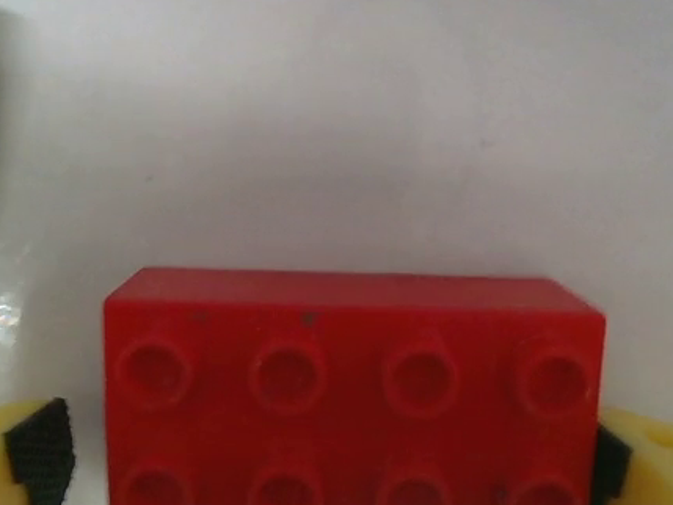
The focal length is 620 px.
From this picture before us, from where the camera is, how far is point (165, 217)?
0.305 ft

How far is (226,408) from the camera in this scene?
3.13 inches

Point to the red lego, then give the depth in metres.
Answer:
(352,419), 0.080 metres

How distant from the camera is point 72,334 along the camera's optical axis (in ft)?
0.316

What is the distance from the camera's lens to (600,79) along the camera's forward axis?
9.1cm

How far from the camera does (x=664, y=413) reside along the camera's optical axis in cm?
10.2

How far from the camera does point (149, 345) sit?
0.076 meters

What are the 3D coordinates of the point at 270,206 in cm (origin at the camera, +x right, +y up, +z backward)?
(-1.0, 0.7, -9.3)

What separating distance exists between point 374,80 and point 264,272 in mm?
33

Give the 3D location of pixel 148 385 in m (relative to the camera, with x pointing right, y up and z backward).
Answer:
(-0.024, -0.017, -0.078)

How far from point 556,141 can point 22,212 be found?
82 mm

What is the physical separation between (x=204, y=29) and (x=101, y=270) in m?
0.040

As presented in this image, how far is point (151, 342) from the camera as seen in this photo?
76 mm

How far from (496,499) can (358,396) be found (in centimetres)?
2.3

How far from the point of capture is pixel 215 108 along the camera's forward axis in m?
0.090
